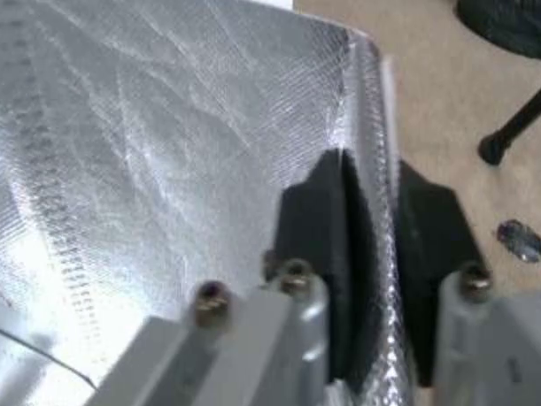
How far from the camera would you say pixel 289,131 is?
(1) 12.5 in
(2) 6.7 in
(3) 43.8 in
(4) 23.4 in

(2) 6.7 in

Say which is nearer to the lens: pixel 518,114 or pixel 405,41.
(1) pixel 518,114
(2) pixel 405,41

(1) pixel 518,114

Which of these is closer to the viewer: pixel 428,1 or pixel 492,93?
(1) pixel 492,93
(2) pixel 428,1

(1) pixel 492,93

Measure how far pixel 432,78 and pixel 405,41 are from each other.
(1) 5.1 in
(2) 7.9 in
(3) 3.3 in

(3) 3.3 in

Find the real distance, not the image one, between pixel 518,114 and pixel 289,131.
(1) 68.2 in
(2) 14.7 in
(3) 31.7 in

(2) 14.7 in

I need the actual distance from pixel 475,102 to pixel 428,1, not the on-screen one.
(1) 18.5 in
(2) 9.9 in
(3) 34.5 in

(2) 9.9 in

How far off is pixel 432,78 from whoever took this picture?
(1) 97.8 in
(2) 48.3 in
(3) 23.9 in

(3) 23.9 in

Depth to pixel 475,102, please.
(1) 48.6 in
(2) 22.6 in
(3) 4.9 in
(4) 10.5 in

(2) 22.6 in

